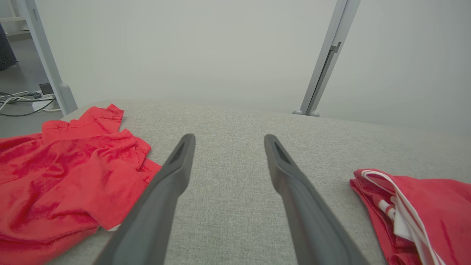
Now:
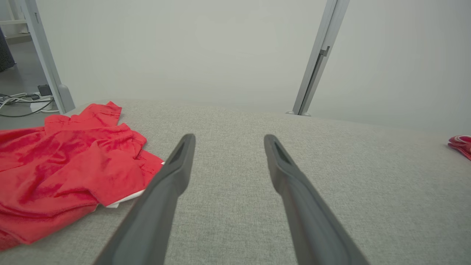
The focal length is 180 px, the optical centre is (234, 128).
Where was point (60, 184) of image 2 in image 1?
[57, 203]
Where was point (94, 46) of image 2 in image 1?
[94, 43]
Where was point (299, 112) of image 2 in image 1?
[307, 111]
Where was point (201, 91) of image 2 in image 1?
[205, 89]
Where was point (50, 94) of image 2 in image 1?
[51, 92]
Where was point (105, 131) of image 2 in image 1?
[106, 139]
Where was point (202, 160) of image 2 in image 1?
[212, 170]
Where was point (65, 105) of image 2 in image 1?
[67, 104]
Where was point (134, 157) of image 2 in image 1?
[137, 169]
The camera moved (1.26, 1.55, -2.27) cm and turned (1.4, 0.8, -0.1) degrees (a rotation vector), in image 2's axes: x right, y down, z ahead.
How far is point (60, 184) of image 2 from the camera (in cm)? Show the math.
Same point in image 1: (57, 203)
Lens distortion: too large to triangulate
Depth ≈ 18.4 cm
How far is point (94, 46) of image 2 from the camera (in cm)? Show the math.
Same point in image 1: (94, 43)
Lens distortion: too large to triangulate
Depth ≈ 63.2 cm
